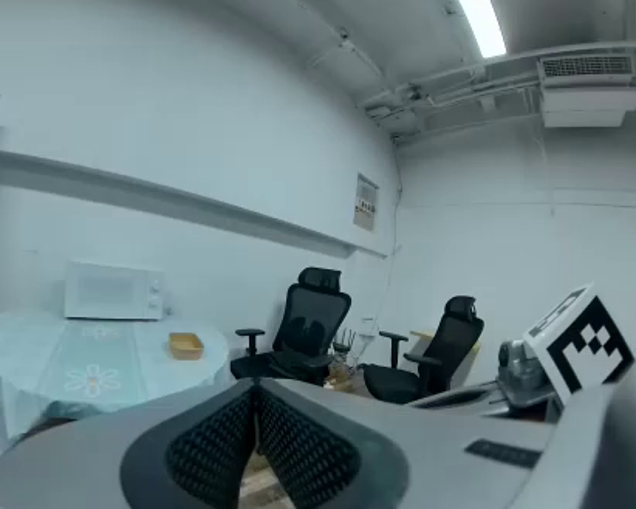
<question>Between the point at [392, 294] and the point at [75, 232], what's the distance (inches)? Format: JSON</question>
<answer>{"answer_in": 125.9}</answer>
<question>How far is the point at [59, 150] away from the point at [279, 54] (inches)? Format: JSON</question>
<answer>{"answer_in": 73.3}</answer>
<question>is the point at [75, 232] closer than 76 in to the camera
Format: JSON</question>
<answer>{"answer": true}</answer>
